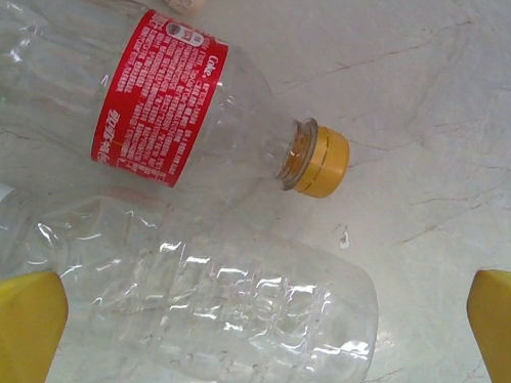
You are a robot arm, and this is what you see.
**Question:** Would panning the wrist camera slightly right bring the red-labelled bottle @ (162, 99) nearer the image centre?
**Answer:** No.

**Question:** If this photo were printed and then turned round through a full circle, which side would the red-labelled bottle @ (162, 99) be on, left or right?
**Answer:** Left.

